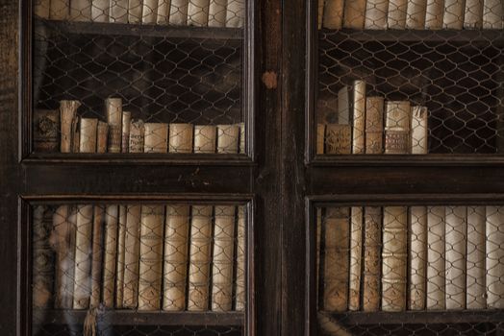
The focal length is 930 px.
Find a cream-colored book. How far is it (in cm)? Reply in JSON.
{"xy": [151, 257], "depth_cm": 276.7}
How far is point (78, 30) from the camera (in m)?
2.75
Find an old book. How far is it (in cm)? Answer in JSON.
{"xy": [175, 257], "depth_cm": 277.6}
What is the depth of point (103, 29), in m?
2.76
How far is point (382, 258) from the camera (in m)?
2.80
